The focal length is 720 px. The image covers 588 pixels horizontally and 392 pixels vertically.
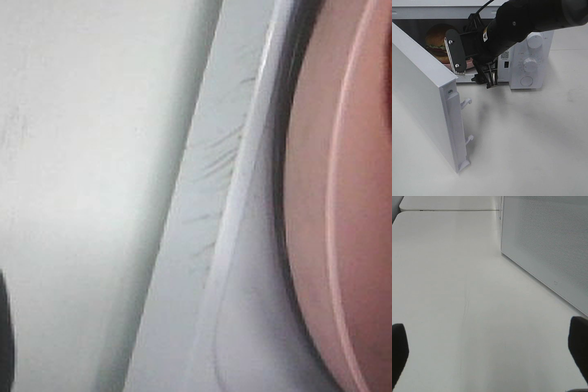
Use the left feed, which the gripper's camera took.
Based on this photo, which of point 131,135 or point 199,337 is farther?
point 131,135

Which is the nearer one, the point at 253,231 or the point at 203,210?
the point at 203,210

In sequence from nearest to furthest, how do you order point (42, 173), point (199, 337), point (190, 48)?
point (199, 337), point (42, 173), point (190, 48)

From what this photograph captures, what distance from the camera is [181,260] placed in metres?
0.202

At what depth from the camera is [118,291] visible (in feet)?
0.852

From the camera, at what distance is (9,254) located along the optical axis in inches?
9.19

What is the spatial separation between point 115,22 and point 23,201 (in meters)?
0.065

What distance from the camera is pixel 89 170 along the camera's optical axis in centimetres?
24.5

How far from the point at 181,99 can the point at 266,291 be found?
74 millimetres

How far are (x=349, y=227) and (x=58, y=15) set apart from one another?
11.9 centimetres

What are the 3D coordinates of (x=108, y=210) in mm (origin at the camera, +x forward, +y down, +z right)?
(251, 4, -30)

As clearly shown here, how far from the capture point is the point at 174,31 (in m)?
0.254

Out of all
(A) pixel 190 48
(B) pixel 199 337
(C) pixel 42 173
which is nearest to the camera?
(B) pixel 199 337

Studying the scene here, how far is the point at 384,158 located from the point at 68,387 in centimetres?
13.2

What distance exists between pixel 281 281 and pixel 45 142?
95 mm

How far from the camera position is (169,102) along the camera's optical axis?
258 mm

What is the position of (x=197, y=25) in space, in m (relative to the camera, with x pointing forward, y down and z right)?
(0.259, -0.062, 0.001)

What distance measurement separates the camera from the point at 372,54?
0.776 feet

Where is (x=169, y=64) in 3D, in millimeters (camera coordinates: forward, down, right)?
(255, -46, -10)

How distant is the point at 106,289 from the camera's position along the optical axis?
0.257m

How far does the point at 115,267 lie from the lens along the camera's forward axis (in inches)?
10.14

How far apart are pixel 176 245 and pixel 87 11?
8.4 centimetres
